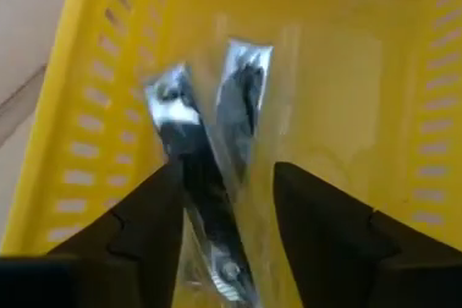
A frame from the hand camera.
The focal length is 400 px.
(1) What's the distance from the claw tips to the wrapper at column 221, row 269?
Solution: Estimated at 2.7 centimeters.
